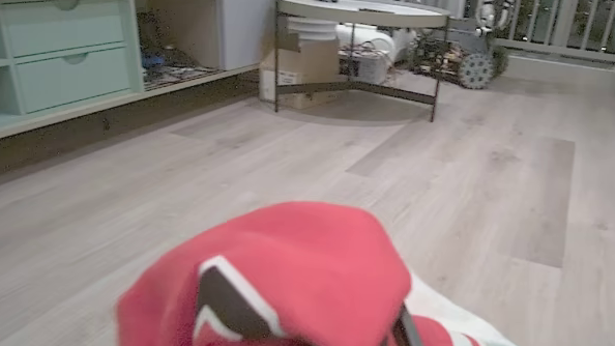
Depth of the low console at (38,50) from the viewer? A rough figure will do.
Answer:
5 feet
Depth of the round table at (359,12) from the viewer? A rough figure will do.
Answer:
7 feet
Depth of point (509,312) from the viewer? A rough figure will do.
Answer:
3 feet
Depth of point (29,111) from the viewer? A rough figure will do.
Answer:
5 feet
